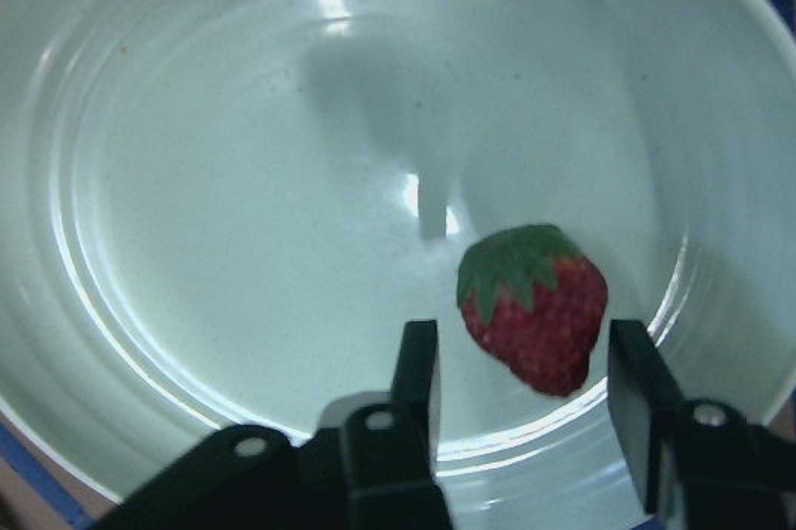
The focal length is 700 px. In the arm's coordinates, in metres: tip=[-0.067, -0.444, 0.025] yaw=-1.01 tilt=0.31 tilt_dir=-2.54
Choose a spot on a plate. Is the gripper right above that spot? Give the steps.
Plate: at (292, 66)
Spot straight below the gripper: (526, 362)
Gap right in the image ≈ -0.048 m
Gap up in the image ≈ 0.064 m
Image right, in the arm's axes = (cos(yaw), sin(yaw)) = (cos(-1.01), sin(-1.01)) = (0.532, -0.847)
Image up, in the arm's axes = (-sin(yaw), cos(yaw)) = (0.847, 0.532)
Move = gap right * image right + gap up * image up = -0.048 * (0.532, -0.847) + 0.064 * (0.847, 0.532) = (0.029, 0.075) m
New position = tip + move = (-0.067, -0.444) + (0.029, 0.075) = (-0.038, -0.369) m
Length of the move = sqrt(0.029^2 + 0.075^2) = 0.080 m
Lined up (within 0.02 m)? 0.080 >= 0.02, so no
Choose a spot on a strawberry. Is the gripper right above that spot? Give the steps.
Strawberry: at (532, 299)
Spot straight below the gripper: (526, 362)
Gap right in the image ≈ 0.001 m
Gap up in the image ≈ 0.018 m
Image right, in the arm's axes = (cos(yaw), sin(yaw)) = (cos(-1.01), sin(-1.01)) = (0.532, -0.847)
Image up, in the arm's axes = (-sin(yaw), cos(yaw)) = (0.847, 0.532)
Move = gap right * image right + gap up * image up = 0.001 * (0.532, -0.847) + 0.018 * (0.847, 0.532) = (0.016, 0.009) m
New position = tip + move = (-0.067, -0.444) + (0.016, 0.009) = (-0.051, -0.435) m
Length of the move = sqrt(0.016^2 + 0.009^2) = 0.018 m
Lined up (within 0.02 m)? 0.018 < 0.02, so yes
